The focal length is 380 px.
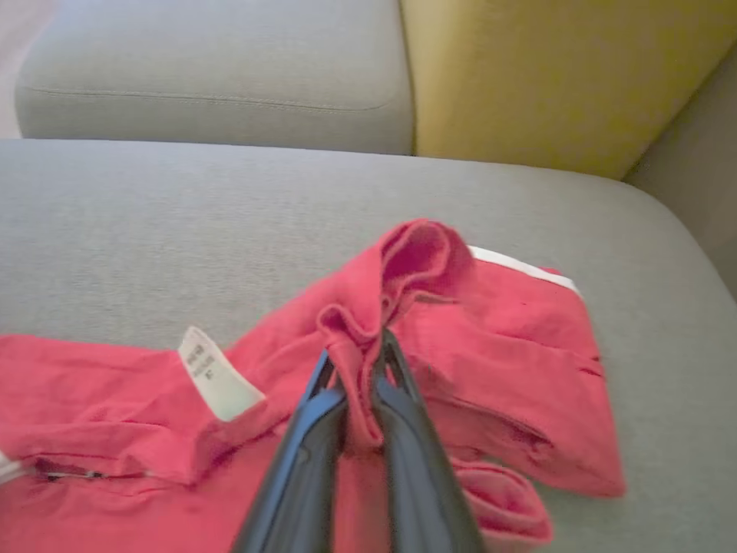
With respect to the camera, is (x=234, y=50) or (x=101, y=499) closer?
(x=101, y=499)

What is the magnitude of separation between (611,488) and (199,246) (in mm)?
330

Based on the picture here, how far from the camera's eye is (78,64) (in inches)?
17.79

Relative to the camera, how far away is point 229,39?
1.904 ft

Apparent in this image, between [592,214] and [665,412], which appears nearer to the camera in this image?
[665,412]

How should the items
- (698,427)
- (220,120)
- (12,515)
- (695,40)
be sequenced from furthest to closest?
(220,120), (695,40), (698,427), (12,515)

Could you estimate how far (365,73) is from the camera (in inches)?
21.52

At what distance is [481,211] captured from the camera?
0.352 meters

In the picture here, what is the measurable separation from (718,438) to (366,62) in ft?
1.865

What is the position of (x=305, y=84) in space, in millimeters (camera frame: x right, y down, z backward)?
(-86, -259, -530)

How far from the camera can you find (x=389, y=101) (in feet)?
1.749

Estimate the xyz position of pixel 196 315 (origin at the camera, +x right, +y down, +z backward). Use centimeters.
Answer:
(-12.7, 2.9, -27.4)

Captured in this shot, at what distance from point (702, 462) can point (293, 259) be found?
0.311m

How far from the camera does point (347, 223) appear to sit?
0.337 metres

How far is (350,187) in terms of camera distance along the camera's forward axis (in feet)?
1.215

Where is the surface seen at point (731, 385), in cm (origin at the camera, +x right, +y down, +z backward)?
(25.2, 7.5, -25.7)

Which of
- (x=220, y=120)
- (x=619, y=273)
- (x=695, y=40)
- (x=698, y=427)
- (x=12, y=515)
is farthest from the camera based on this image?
(x=220, y=120)

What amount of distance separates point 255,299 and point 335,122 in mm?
331

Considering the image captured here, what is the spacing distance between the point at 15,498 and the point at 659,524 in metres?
0.369

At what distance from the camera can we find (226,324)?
27.0 centimetres

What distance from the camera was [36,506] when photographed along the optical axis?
7.36 inches

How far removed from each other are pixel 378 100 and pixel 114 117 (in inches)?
13.82

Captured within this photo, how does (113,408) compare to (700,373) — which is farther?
(700,373)
